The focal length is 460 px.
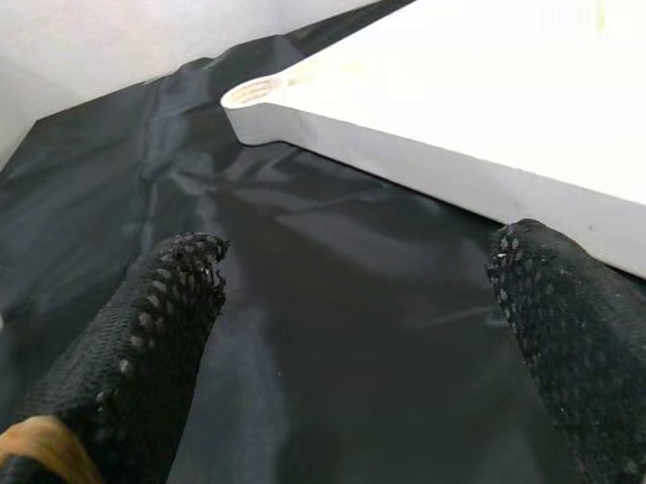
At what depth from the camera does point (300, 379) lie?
0.182 metres

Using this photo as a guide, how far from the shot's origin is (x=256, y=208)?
0.289m

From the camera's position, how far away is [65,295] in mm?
273

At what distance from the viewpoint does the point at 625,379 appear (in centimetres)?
6.3

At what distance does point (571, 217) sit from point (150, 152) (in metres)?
0.352

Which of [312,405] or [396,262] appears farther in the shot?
[396,262]

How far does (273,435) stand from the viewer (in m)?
0.166

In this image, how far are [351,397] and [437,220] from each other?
0.348ft

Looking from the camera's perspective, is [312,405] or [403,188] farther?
[403,188]

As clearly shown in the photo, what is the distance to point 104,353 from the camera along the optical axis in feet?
0.200

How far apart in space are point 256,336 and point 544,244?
0.486ft

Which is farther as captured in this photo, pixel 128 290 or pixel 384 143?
pixel 384 143

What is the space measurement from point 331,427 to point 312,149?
0.685 ft

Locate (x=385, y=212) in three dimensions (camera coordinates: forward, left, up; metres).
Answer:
(0.251, -0.034, 0.016)

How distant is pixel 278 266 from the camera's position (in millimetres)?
240

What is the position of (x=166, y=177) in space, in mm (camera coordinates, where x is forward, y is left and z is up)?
(361, 125, 51)

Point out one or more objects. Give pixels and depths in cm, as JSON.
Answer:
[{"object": "corner socket", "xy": [256, 90], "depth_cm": 37.4}]

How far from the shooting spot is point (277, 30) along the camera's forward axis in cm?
62.0
